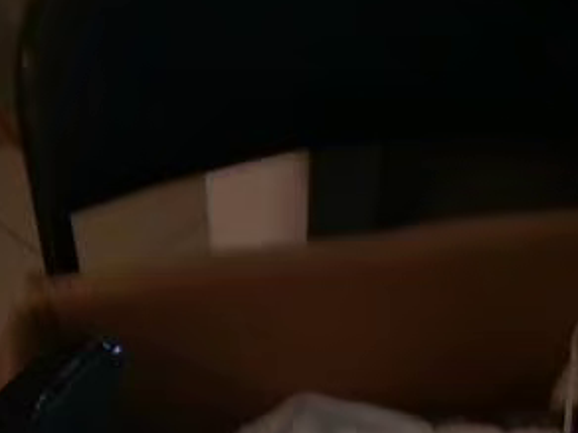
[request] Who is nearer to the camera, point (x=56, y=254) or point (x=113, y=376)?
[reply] Point (x=113, y=376), I think.
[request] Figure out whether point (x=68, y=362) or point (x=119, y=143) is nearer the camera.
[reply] That's point (x=68, y=362).
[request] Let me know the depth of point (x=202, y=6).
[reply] I'd say 486 mm.
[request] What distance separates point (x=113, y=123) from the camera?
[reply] Somewhere near 487 mm.
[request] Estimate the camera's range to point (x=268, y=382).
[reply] Estimated at 472 mm.
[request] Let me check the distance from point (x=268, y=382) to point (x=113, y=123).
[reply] Roughly 180 mm.
